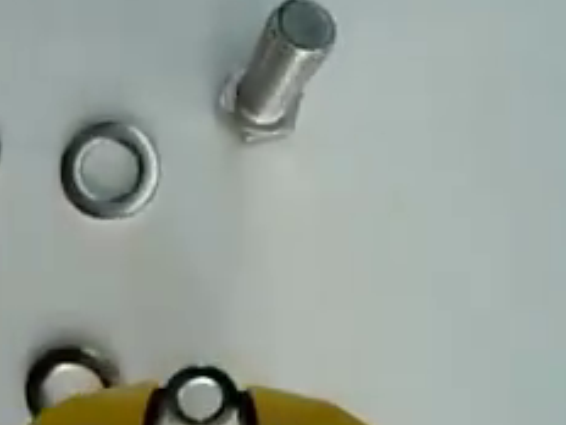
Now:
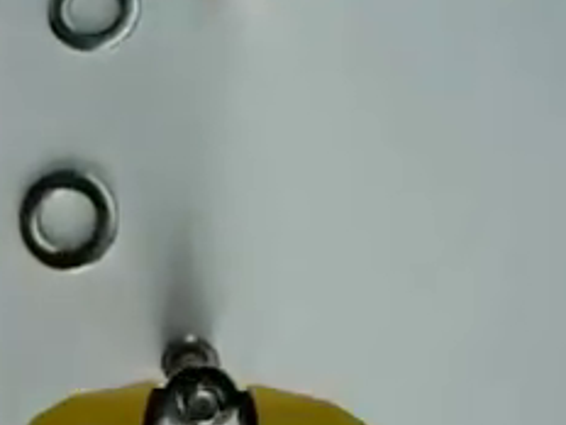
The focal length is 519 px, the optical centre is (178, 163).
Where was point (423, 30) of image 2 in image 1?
[450, 201]
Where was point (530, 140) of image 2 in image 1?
[541, 309]
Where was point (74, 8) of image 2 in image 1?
[87, 167]
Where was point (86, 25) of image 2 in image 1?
[100, 189]
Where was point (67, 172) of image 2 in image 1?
[74, 348]
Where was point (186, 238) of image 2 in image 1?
hidden
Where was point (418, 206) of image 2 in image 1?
[423, 386]
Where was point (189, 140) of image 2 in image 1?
[201, 323]
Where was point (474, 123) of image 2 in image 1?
[489, 298]
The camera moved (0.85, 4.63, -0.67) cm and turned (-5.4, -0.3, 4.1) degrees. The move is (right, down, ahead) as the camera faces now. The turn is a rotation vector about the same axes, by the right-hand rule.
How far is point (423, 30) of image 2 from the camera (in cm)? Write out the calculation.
In image 1: (450, 201)
Lens distortion: too large to triangulate
Estimated depth ≈ 20.0 cm
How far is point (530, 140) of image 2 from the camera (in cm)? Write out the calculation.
In image 1: (541, 309)
Lens distortion: too large to triangulate
Estimated depth ≈ 19.4 cm
